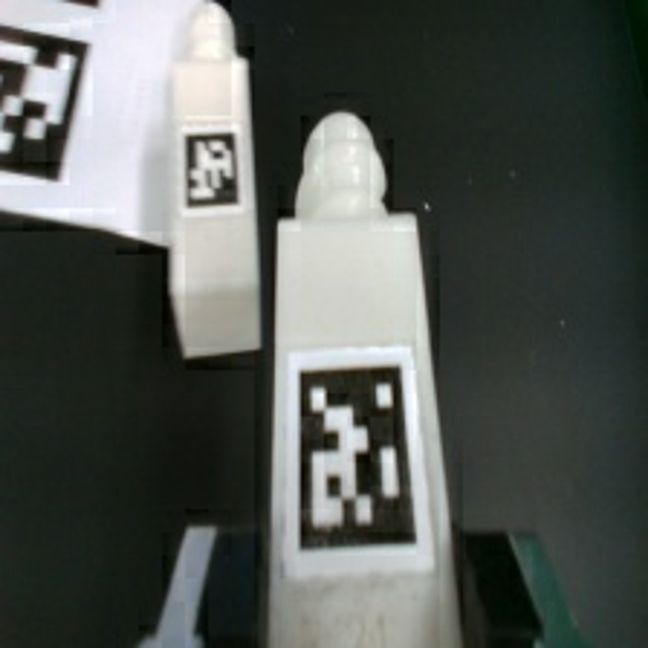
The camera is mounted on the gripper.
Seen from the camera, of pixel (7, 418) and pixel (553, 331) the further one is pixel (553, 331).
By my estimate, pixel (484, 232) is 9 in from the camera.
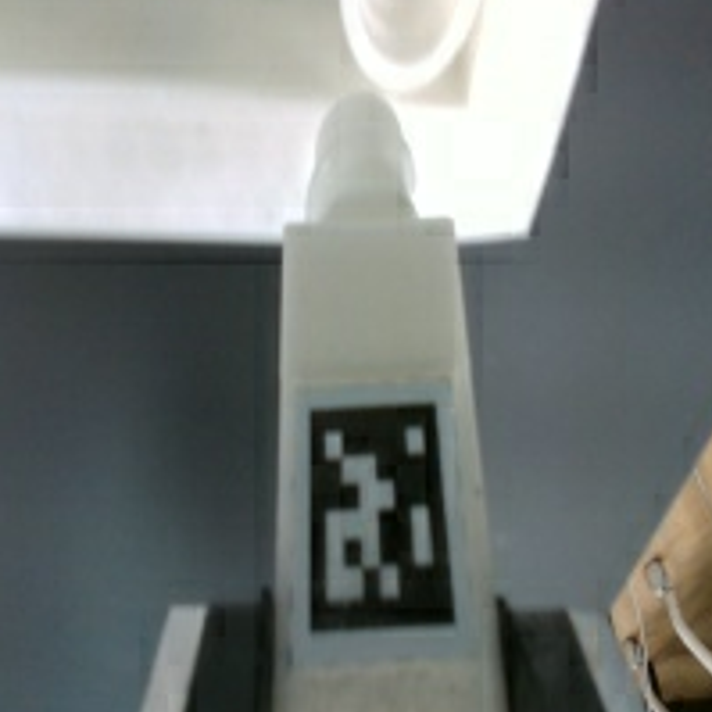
Seen from the camera, of pixel (169, 12) and pixel (137, 667) the further one is pixel (137, 667).
By my estimate, pixel (123, 649) is 12 in from the camera.
